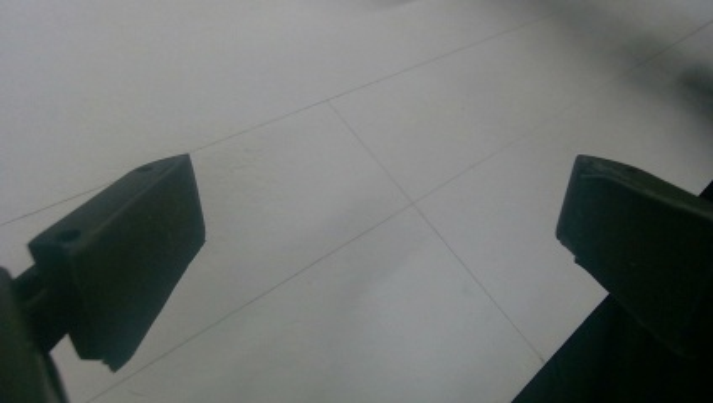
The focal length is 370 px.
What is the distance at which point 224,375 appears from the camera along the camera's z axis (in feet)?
0.511

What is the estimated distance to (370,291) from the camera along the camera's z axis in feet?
0.615

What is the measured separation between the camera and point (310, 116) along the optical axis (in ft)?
0.780

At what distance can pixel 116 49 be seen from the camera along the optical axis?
0.235 m

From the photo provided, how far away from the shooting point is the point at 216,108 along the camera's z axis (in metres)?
0.227

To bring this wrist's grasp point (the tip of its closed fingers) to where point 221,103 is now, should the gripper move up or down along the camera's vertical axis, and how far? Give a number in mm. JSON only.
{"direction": "up", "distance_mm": 58}

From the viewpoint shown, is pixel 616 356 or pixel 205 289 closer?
pixel 205 289

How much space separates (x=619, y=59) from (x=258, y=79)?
1.110 feet

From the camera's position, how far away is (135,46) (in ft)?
0.784

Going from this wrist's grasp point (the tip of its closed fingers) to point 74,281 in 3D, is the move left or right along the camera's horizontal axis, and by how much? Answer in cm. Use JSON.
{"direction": "left", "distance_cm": 4.7}

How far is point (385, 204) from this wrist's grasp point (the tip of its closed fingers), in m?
0.109

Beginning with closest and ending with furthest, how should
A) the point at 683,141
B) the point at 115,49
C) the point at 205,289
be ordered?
the point at 205,289 → the point at 115,49 → the point at 683,141

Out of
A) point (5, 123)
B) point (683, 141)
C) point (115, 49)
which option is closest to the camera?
point (5, 123)

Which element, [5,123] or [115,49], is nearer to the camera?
[5,123]

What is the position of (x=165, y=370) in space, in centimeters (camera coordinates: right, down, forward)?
(-8.0, 7.1, 15.2)

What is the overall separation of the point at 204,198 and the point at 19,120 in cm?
11.1

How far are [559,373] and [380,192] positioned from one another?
0.438ft

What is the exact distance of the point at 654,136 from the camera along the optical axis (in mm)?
298

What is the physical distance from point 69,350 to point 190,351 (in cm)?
4.6

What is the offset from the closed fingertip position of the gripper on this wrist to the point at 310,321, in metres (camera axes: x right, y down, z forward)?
(-0.027, 0.062, 0.066)

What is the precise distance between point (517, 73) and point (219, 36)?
23.7 centimetres

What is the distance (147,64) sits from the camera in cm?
23.3

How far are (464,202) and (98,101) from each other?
22.8 cm

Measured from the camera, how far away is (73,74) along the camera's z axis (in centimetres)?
21.8

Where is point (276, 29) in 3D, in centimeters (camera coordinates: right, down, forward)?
(-6.0, -13.0, 27.4)

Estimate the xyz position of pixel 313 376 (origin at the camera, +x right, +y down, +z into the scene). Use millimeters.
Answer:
(-19, 78, 162)

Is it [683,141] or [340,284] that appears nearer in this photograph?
[340,284]
